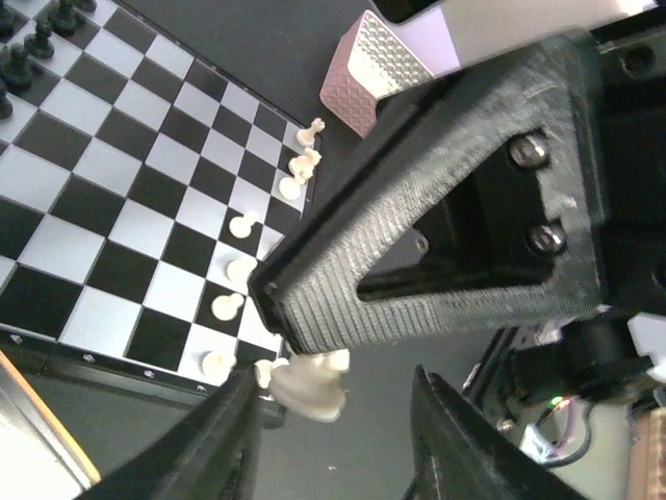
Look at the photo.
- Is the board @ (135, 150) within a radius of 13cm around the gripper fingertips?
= no
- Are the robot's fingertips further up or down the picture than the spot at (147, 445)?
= up
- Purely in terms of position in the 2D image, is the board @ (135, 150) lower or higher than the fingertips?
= higher
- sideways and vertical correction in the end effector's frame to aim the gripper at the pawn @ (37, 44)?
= 18.8cm to the left, 8.0cm up
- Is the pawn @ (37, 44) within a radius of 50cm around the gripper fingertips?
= yes
